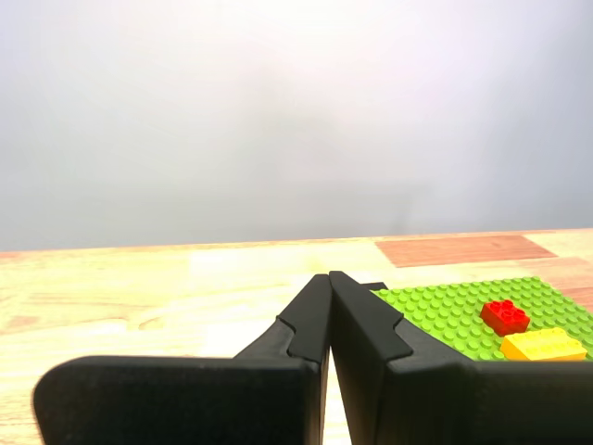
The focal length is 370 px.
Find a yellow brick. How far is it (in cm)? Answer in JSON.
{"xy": [552, 343], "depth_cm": 33.4}
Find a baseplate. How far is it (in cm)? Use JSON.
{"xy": [446, 310], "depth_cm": 40.6}
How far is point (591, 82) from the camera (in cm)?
115.5
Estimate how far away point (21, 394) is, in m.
0.268
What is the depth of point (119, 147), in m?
0.909
